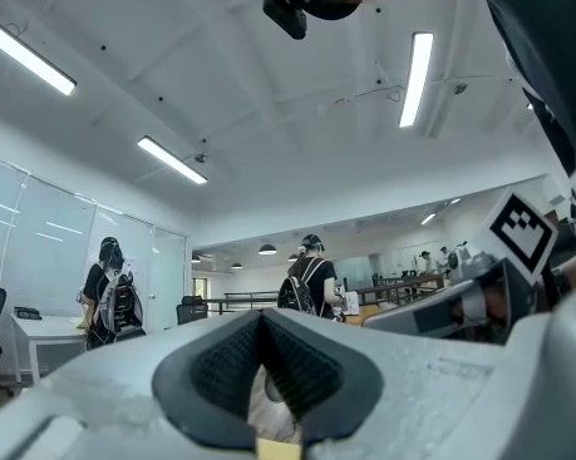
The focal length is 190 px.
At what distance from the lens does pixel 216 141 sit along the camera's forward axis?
286.9 cm

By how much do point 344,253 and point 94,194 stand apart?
586.7 centimetres

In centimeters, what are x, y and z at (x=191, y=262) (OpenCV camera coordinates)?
(-195.9, 71.0, 355.8)

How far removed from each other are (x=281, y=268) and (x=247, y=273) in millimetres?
1052

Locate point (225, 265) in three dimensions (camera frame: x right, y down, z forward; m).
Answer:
(-1.846, 1.082, 5.430)

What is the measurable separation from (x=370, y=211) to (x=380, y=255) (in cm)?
304.7

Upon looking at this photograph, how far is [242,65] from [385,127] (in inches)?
102.54

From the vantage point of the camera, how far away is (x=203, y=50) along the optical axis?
1.448 metres

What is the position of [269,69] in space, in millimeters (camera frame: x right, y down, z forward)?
(-157, -1993, 1877)

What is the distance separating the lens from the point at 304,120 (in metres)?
2.793

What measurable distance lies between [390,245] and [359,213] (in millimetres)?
3097

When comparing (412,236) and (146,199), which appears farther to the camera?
(412,236)

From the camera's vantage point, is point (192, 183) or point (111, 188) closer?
point (111, 188)

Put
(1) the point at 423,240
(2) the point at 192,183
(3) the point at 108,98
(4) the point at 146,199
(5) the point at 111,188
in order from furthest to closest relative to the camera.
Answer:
(1) the point at 423,240
(2) the point at 192,183
(4) the point at 146,199
(5) the point at 111,188
(3) the point at 108,98

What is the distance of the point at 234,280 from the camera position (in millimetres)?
5504

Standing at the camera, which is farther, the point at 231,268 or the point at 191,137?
the point at 231,268

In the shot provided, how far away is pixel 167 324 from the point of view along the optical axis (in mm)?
2768

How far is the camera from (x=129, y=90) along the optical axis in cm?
144.8

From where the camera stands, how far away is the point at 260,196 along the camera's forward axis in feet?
11.581

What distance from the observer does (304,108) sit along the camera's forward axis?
255.7 centimetres

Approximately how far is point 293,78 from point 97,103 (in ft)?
8.954

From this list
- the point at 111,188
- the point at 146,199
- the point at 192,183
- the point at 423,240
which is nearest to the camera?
the point at 111,188

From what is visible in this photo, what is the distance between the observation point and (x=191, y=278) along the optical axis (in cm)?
350.8
